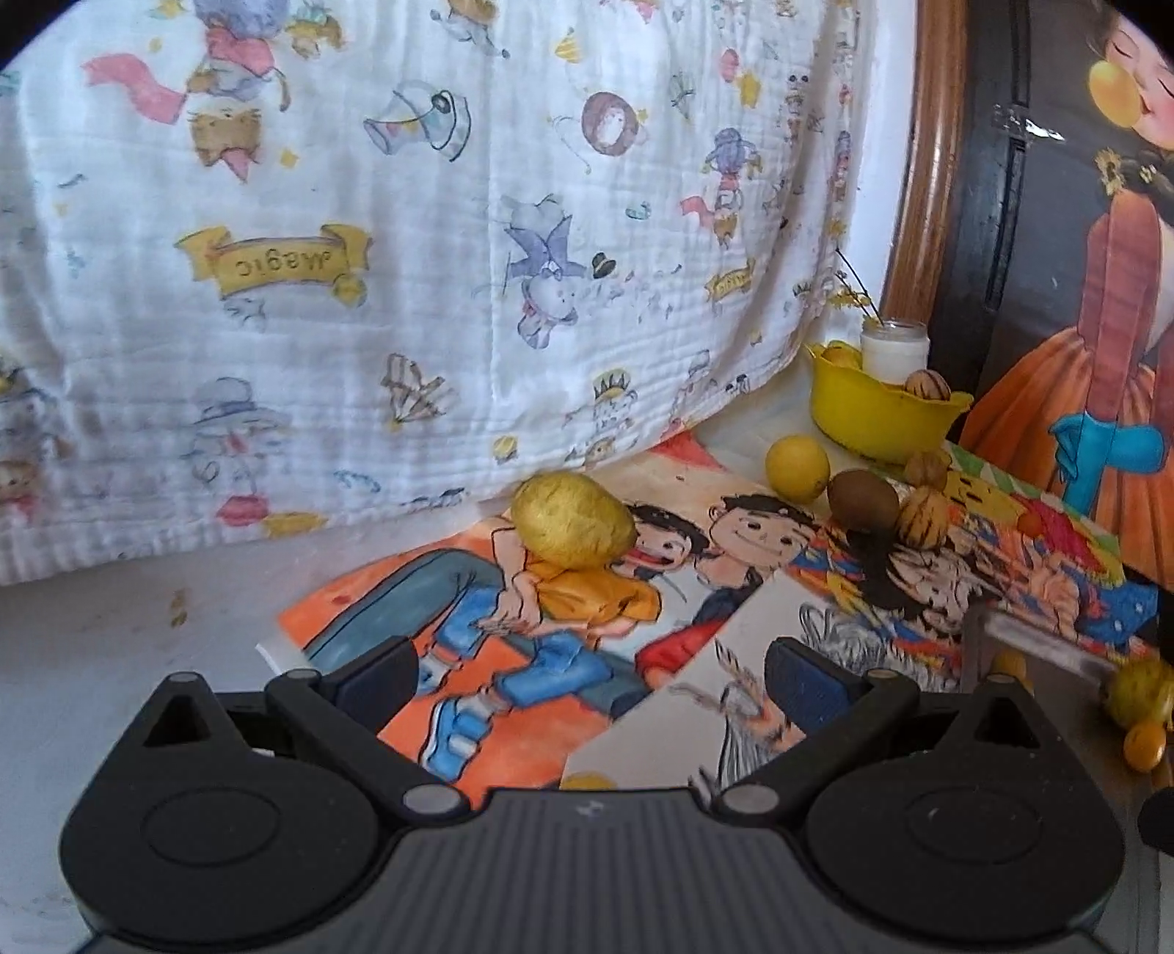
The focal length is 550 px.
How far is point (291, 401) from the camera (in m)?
0.180
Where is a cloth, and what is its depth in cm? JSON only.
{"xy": [348, 263], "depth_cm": 16.8}
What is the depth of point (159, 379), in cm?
13.7
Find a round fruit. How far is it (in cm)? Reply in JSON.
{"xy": [797, 461], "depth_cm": 41.9}
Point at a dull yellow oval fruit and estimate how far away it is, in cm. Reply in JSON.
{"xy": [572, 525], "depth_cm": 28.9}
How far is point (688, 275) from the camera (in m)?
0.318
